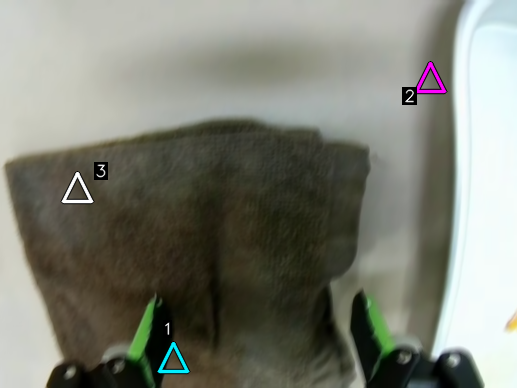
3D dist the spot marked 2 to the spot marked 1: 19cm.
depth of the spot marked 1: 16cm.
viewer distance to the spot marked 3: 14cm.
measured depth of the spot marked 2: 13cm.
